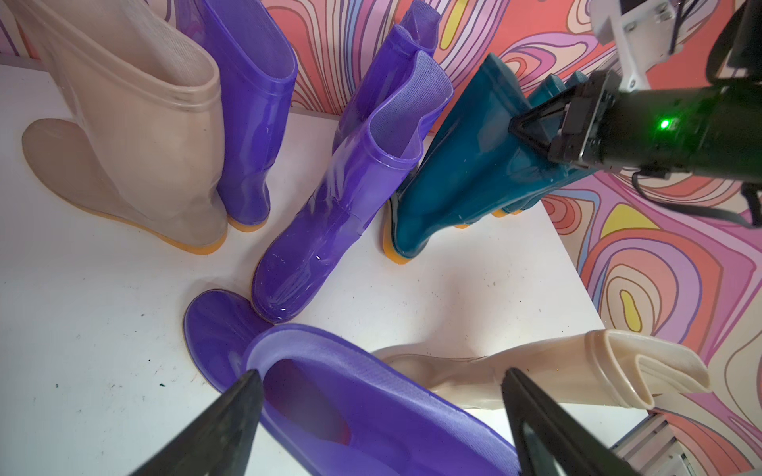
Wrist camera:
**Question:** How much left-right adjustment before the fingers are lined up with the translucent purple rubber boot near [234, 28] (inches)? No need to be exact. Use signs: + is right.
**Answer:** -4

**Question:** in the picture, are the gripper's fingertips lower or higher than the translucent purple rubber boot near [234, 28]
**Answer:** lower

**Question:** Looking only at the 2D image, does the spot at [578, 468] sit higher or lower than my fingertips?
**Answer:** lower

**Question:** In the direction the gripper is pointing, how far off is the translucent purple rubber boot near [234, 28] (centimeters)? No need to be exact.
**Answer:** 18

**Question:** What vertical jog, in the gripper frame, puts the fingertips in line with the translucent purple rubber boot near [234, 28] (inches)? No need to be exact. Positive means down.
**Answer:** -5

